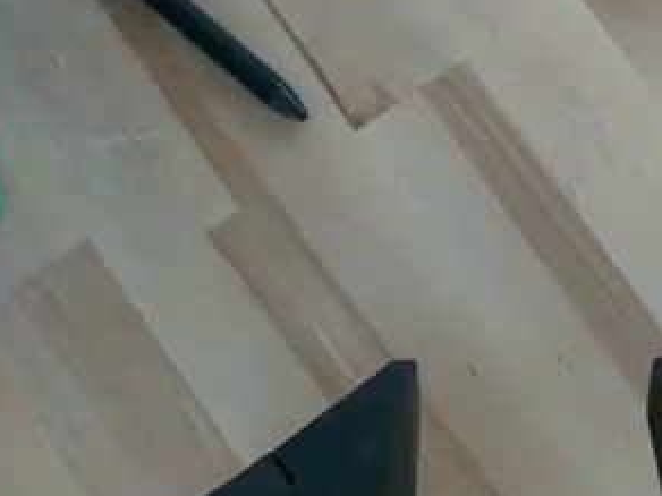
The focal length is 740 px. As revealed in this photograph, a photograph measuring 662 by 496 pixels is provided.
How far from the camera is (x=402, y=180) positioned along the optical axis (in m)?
0.24

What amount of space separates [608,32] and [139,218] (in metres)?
0.16

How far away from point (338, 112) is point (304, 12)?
3.5 centimetres

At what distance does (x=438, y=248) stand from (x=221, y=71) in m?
0.09

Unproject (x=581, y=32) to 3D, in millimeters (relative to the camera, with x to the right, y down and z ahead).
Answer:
(82, -72, 237)

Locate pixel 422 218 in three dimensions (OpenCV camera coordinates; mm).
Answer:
(30, -9, 237)

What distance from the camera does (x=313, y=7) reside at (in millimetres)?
251

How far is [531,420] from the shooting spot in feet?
0.73

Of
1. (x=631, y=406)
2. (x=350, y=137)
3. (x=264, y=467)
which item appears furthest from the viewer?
(x=350, y=137)

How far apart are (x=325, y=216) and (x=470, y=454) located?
8.8cm

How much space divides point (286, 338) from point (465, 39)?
0.370 feet

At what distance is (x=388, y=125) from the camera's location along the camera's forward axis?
24.2cm

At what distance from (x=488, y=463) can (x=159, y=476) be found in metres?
0.10

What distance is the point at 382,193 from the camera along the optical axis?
0.24 meters

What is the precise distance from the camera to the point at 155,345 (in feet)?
0.80

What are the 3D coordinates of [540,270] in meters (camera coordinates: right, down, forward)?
(0.066, 0.007, 0.228)

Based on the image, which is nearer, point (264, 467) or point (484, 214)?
point (264, 467)

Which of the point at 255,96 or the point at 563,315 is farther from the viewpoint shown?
the point at 255,96

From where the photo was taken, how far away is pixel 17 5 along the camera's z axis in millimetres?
266

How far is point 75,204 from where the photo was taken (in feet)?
0.83

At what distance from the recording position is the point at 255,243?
0.799ft

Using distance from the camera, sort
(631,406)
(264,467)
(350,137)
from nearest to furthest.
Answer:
(264,467)
(631,406)
(350,137)

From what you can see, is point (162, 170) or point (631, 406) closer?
point (631, 406)
